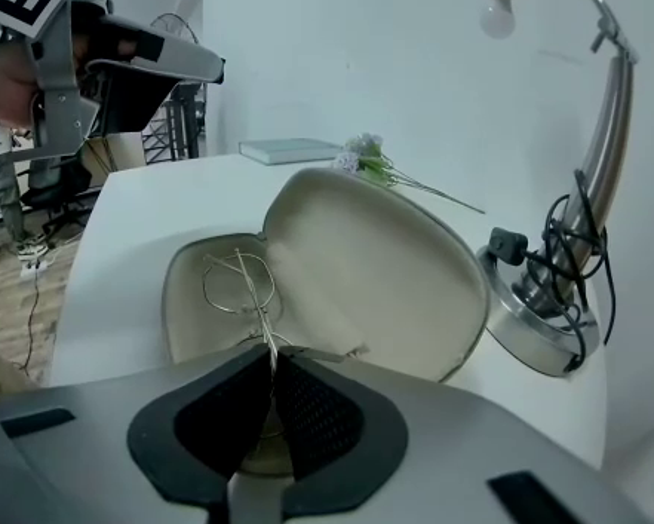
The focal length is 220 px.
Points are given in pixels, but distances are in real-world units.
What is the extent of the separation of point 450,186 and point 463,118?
136mm

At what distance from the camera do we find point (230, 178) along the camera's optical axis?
0.379 meters

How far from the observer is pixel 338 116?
57.1cm

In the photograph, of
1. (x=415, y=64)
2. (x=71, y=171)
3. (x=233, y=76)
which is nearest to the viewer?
(x=415, y=64)

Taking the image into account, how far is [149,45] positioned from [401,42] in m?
0.527

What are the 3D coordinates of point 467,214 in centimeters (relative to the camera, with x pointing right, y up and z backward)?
(26.1, 8.0, -39.1)

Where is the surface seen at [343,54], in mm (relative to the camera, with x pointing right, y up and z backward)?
(75, 554, -471)

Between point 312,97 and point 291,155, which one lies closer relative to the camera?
point 291,155

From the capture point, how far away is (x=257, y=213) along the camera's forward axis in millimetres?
284

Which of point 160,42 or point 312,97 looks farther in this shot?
point 312,97

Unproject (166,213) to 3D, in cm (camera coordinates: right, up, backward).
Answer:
(-21.5, 6.4, -24.8)

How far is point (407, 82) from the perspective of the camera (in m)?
0.405

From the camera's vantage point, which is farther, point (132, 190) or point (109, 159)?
point (109, 159)

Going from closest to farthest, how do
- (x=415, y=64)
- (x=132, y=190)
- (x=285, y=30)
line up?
(x=132, y=190), (x=415, y=64), (x=285, y=30)

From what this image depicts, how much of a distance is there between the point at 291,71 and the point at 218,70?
2.330 ft

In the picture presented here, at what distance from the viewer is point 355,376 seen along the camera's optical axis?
3.26 inches

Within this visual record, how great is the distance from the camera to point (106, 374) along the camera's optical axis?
9.1 cm

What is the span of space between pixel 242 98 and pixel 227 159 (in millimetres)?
745

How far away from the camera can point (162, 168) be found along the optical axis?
1.317ft

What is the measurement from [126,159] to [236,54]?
2.075 metres

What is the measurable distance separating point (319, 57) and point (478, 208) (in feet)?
1.980

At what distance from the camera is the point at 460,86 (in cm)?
33.9

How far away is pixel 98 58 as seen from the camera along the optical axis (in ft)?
0.205
